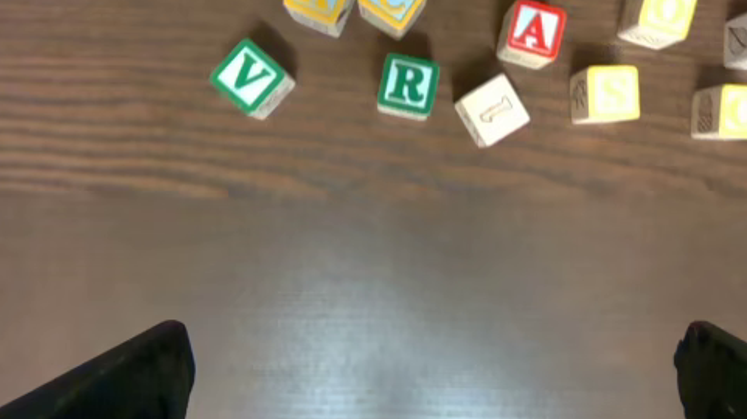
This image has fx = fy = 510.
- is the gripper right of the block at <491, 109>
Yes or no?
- No
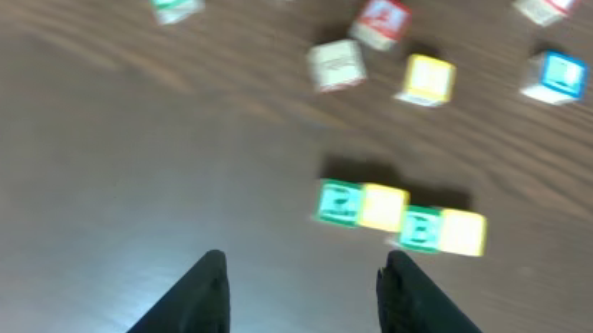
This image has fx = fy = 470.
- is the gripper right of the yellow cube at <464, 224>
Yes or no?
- No
